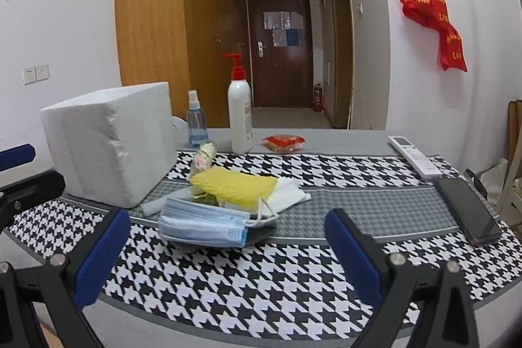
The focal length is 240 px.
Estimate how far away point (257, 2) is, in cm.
339.5
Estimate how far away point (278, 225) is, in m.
0.269
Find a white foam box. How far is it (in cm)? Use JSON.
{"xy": [112, 145], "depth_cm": 27.9}
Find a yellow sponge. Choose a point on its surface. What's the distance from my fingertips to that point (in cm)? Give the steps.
Where the fingertips would meet: at (228, 206), depth ≈ 12.9 cm
Yellow sponge: at (232, 184), depth ≈ 32.4 cm
Forward = object depth - fingertip depth = 32.4 - 12.9 = 19.5 cm
Right of the fingertips ≈ 0.7 cm
Down from the fingertips ≈ 2.4 cm
Straight-line distance = √(forward² + right² + down²) = √(19.5² + 0.7² + 2.4²) = 19.7 cm
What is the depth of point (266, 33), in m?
3.557
